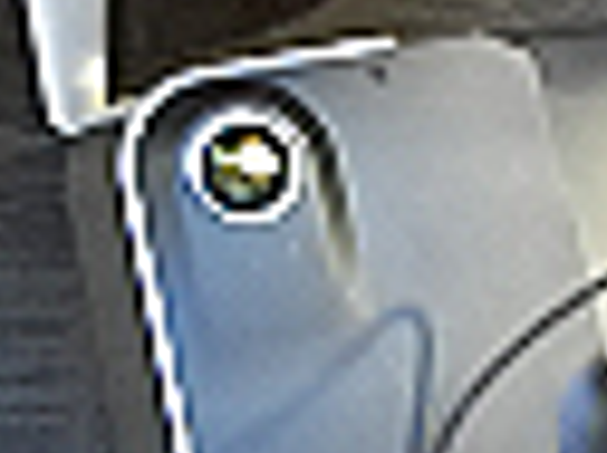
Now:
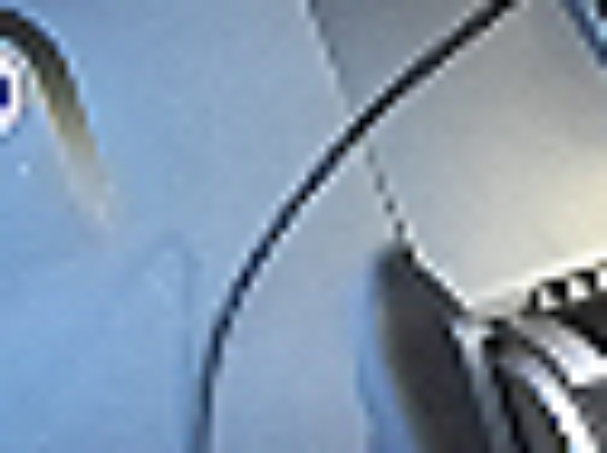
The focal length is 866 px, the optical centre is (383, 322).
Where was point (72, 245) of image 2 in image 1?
[328, 323]
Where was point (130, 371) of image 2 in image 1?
[368, 447]
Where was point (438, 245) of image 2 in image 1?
out of view
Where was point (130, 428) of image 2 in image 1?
out of view
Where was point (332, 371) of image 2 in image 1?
out of view
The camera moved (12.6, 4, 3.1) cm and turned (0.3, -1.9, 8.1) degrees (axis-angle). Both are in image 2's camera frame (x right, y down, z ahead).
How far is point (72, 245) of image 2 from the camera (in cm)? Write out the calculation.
Same point in image 1: (328, 323)
Lens distortion: small
Corrected for the turn = (328, 323) rotated by (-0.3, 1.9, -8.1) degrees = (358, 333)
Disparity in x = 358 - 72 = 286 px
Pixels from centre = 358 - 383 = -25 px
Depth = (focal length × move right - pixels from centre × move ahead) / disparity = (866 × 12.6 - (-25) × 3.1) / 286 = (10911.6 - (-77.5)) / 286 = 10989.1 / 286 = 38.4 cm
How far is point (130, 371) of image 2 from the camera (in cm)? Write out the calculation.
Same point in image 1: (368, 447)
Lens distortion: small
Corrected for the turn = (368, 447) rotated by (-0.3, 1.9, -8.1) degrees = (415, 450)
Disparity in x = 415 - 130 = 285 px
Pixels from centre = 415 - 383 = 32 px
Depth = (focal length × move right - pixels from centre × move ahead) / disparity = (866 × 12.6 - 32 × 3.1) / 285 = (10911.6 - 99.2) / 285 = 10812.4 / 285 = 37.9 cm
